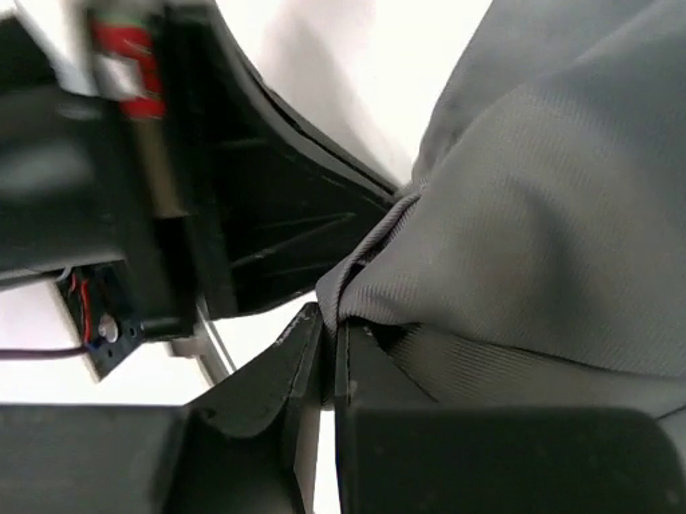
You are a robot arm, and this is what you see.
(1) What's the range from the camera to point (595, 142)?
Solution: around 131 millimeters
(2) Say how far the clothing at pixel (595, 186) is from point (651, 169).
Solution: around 14 millimeters
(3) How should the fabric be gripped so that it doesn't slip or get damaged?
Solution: Pinch a fold firmly, pull gently.
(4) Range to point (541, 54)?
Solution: around 166 millimeters
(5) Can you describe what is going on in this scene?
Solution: Dark gripper fingers are close around a fold of grey fabric on a white surface. On the left is a black mechanical device with a bit of red on it, along with a small dark part with red wires.
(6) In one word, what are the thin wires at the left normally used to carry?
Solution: Electricity
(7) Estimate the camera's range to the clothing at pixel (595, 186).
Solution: around 133 millimeters
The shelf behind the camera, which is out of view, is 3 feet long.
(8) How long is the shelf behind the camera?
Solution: The shelf behind the camera is 3 feet long.
